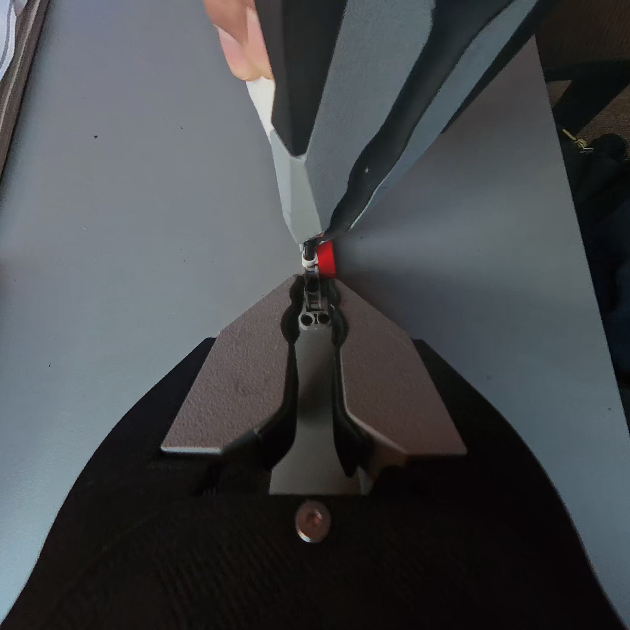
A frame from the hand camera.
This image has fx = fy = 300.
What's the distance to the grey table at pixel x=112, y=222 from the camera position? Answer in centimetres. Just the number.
15.6
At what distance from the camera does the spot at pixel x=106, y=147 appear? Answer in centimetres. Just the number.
16.5
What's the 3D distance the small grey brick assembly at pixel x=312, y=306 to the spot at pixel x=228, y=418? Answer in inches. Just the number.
3.3
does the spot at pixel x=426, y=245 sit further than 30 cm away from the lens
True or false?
false
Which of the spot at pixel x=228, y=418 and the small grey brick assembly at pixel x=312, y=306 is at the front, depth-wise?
spot at pixel x=228, y=418
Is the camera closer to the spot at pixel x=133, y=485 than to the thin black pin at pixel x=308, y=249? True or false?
true
